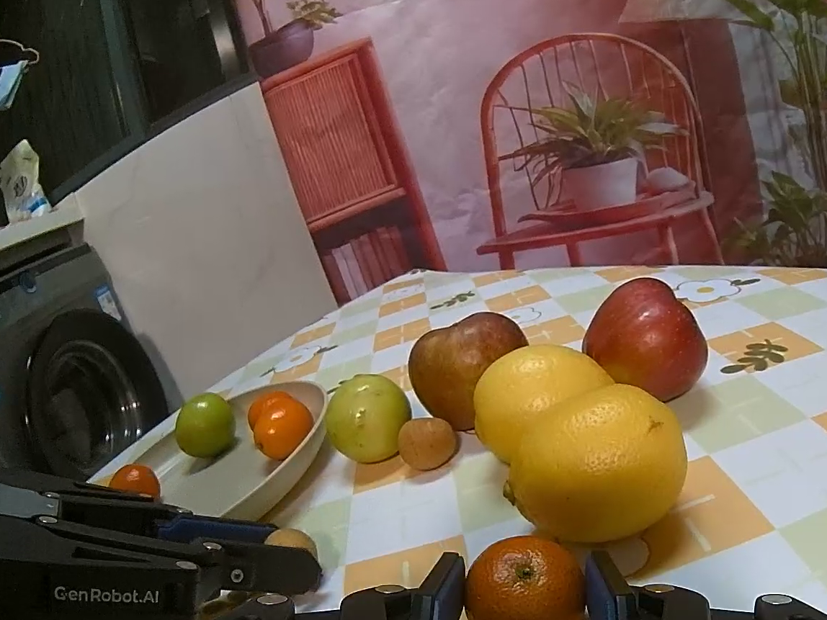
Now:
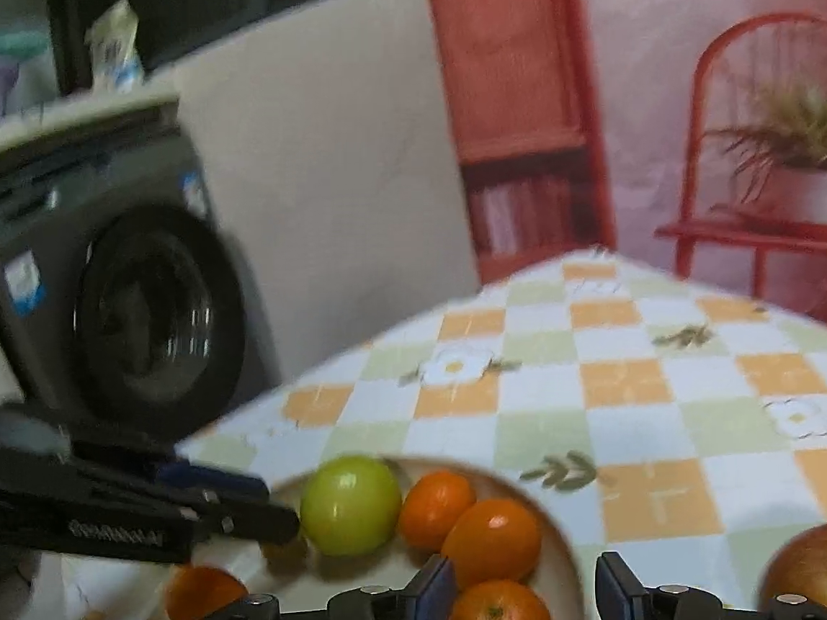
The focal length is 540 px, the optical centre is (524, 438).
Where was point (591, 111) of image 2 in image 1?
[404, 166]
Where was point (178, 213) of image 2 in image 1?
[97, 320]
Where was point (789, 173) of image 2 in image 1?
[580, 172]
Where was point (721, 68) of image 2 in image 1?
[501, 103]
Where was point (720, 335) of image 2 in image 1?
[482, 293]
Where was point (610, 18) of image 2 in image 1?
[405, 87]
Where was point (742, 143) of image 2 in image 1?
[533, 159]
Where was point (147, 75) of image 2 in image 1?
[53, 206]
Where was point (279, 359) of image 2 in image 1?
hidden
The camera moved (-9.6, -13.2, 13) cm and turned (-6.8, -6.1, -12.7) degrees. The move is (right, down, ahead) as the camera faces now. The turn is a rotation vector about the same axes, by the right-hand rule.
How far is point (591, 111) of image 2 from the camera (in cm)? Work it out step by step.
In image 1: (404, 166)
Lens distortion: too large to triangulate
Depth ≈ 63.8 cm
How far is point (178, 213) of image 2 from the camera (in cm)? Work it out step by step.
In image 1: (97, 320)
Lens distortion: too large to triangulate
Depth ≈ 84.5 cm
